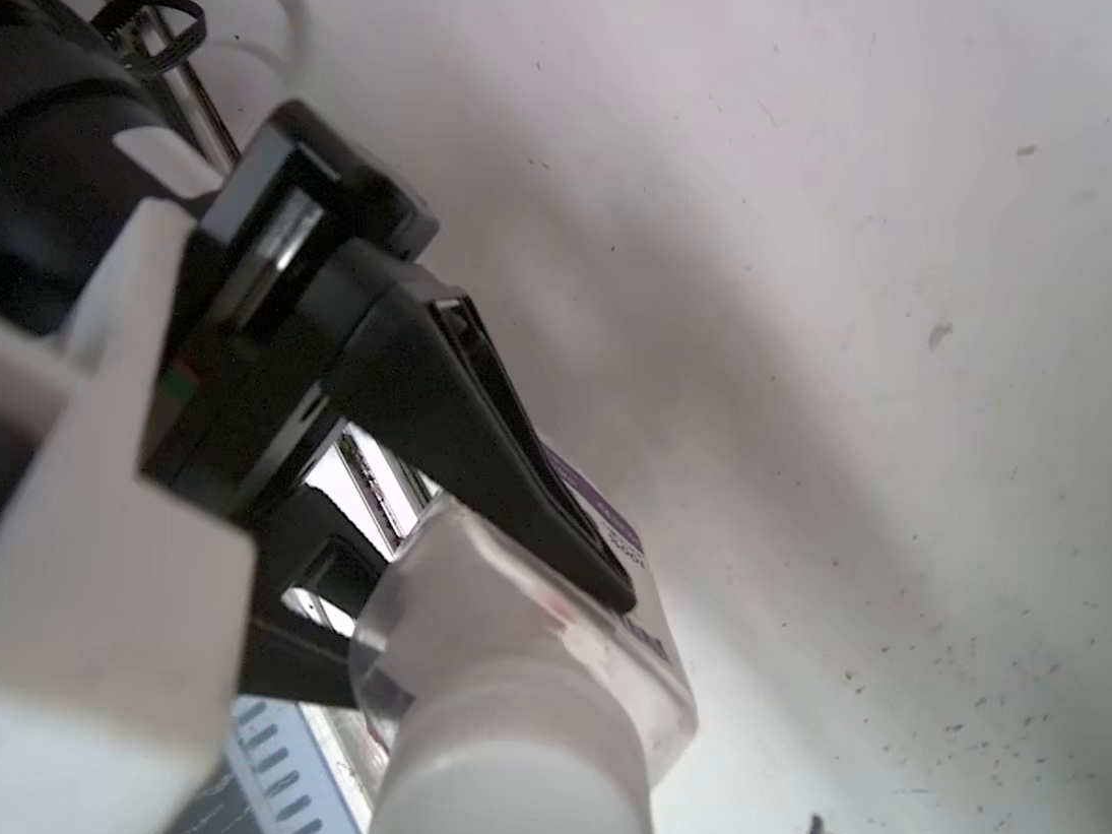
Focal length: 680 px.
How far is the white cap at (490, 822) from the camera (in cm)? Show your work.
Real size ≈ 3.6 cm
Edges: (371, 822), (650, 822)
Size in pixels = 650 − 371 = 279 px
Distance from the camera = focal length × real size / size in pixels = 680 × 3.6 / 279 = 8.8 cm
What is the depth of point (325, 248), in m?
0.113
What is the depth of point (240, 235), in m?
0.104
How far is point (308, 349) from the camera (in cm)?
10.9
